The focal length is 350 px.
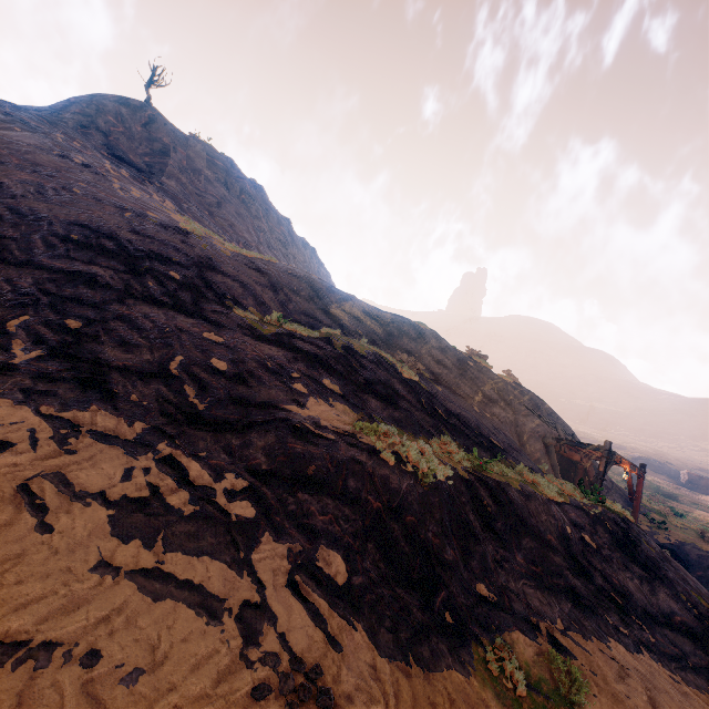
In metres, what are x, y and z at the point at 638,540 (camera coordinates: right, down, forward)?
(7.10, 4.63, 8.85)

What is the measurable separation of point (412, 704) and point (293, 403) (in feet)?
15.5

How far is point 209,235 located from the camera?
55.1 feet

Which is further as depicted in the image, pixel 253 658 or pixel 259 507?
pixel 259 507

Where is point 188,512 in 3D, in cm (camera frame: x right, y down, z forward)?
(-195, 186, 417)

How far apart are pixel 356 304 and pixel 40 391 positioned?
12020 mm

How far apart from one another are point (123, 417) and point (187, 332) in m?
3.20

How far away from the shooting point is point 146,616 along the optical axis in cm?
299

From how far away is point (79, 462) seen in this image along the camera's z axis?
4270 millimetres

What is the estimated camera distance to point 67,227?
1073cm

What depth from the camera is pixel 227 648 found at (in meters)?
3.04

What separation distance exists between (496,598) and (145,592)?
4.84m

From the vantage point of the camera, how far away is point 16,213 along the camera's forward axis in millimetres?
10578

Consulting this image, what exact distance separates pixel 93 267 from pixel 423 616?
10752mm

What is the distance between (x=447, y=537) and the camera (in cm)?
566

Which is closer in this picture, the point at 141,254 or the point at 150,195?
the point at 141,254

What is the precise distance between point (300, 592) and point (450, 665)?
6.40 ft

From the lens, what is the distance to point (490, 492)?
23.3ft

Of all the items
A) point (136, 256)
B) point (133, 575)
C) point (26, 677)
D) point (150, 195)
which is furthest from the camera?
point (150, 195)

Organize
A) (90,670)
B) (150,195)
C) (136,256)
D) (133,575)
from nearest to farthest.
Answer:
(90,670)
(133,575)
(136,256)
(150,195)

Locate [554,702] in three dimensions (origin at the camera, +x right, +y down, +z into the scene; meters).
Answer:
(2.35, 4.09, 4.16)

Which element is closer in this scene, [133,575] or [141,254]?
[133,575]

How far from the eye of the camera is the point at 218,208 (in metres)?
28.2
